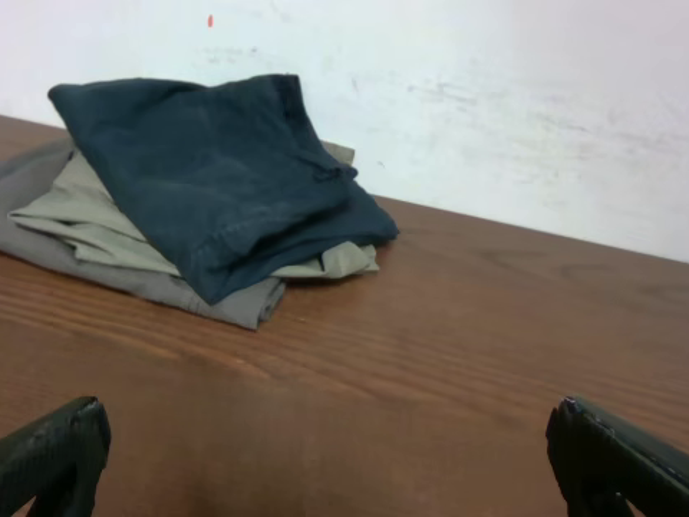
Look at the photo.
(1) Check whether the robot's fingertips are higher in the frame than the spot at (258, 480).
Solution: Yes.
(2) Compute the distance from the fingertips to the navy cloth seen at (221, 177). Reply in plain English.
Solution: Something like 35.0 centimetres.
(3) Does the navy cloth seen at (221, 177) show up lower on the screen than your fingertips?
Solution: No.
